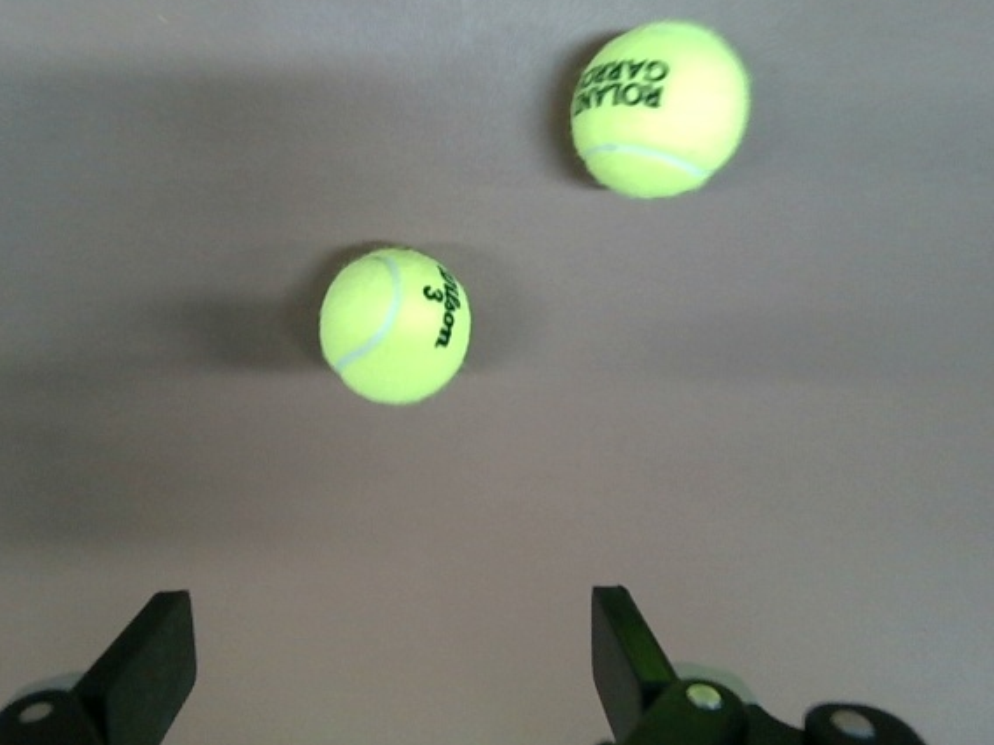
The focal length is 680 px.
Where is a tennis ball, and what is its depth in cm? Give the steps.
Pixel: (662, 98)
Endpoints: (571, 109), (748, 109)
Size in pixels = 748 − 571 = 177 px
Actual size ≈ 6.7 cm
Depth = focal length × actual size ÷ size in pixels = 680 × 6.7 ÷ 177 = 25.7 cm
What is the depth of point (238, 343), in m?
0.342
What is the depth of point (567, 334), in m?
0.350
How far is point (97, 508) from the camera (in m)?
0.375
